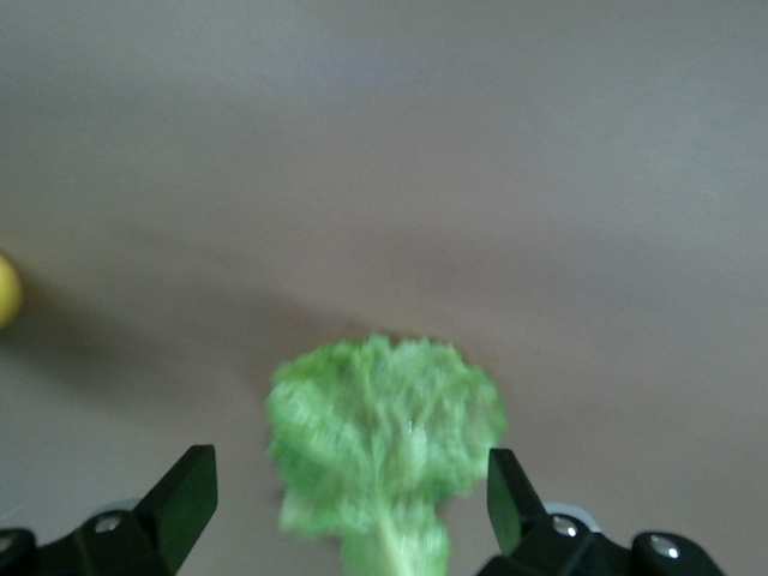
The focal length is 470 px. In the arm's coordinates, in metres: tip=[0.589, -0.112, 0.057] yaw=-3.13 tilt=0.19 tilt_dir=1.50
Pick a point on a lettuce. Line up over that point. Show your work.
Lettuce: at (385, 426)
Going straight down, the gripper lands at: (364, 384)
Gap right in the picture: about 0.010 m
Gap up in the picture: about -0.021 m
Picture right, in the arm's axes = (cos(yaw), sin(yaw)) = (cos(-3.13), sin(-3.13)) = (-1.000, -0.012)
Picture up, in the arm's axes = (-sin(yaw), cos(yaw)) = (0.012, -1.000)
Move = gap right * picture right + gap up * picture up = 0.010 * (-1.000, -0.012) + (-0.021) * (0.012, -1.000) = (-0.010, 0.021) m
Target = tip + move = (0.589, -0.112) + (-0.010, 0.021) = (0.579, -0.091) m
Distance to move = sqrt((-0.010)^2 + 0.021^2) = 0.023 m
Lined up before the move (within 0.02 m)? 0.023 >= 0.02, so no
